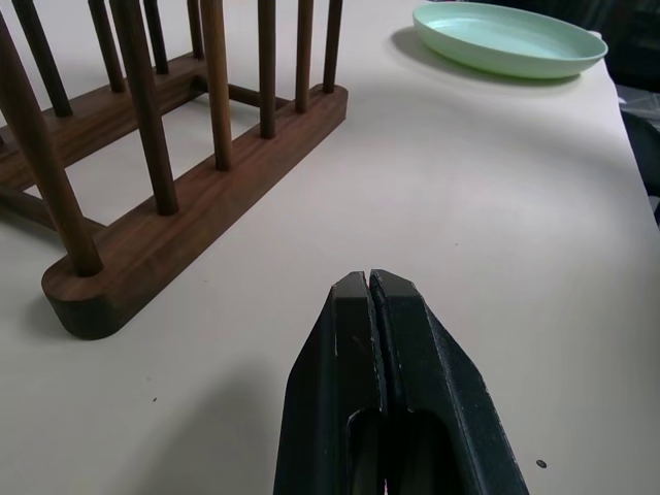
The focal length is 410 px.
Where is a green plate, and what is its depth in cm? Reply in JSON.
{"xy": [506, 37], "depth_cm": 45.6}
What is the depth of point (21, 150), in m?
0.100
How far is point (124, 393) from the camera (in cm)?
12.1
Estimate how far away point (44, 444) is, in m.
0.108
